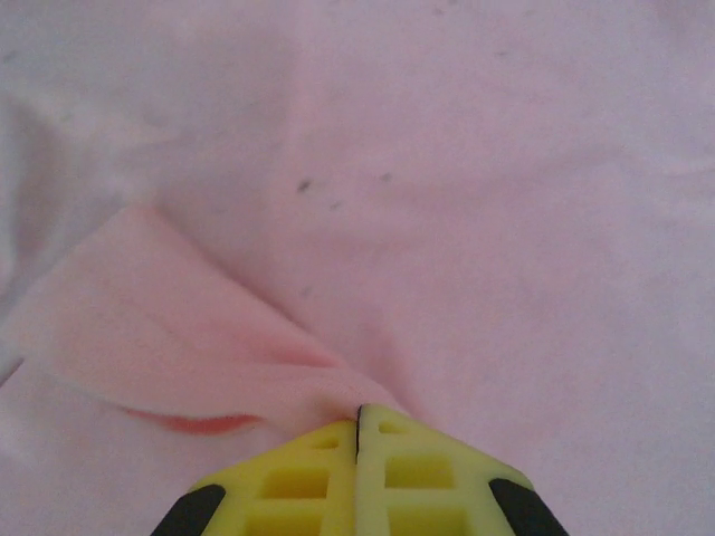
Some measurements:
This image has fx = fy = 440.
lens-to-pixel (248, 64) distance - 13.5cm.
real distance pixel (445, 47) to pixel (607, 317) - 11.0cm.
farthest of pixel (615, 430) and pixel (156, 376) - Pixel (615, 430).
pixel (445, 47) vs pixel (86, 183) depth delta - 3.3cm.
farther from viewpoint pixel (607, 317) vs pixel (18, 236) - Pixel (607, 317).
